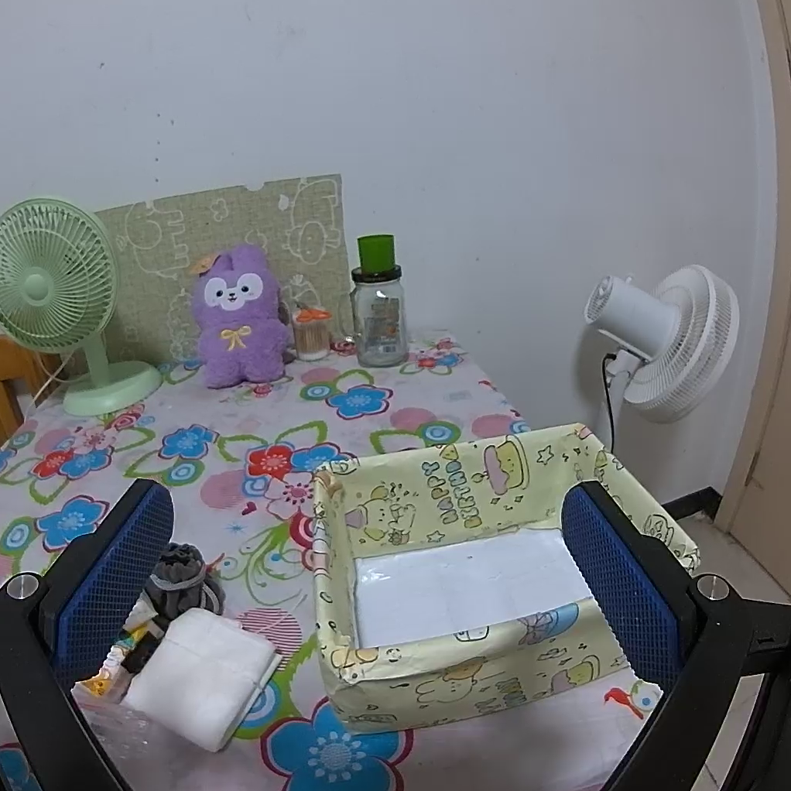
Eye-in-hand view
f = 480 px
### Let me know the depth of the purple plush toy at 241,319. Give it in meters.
about 0.676 m

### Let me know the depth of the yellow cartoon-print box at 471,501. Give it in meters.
about 0.324 m

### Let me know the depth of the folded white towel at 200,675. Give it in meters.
about 0.227 m

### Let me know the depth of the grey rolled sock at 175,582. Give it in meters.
about 0.278 m

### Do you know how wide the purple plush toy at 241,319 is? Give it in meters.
about 0.129 m

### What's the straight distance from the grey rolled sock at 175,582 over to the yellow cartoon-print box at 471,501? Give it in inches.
about 8.5 in

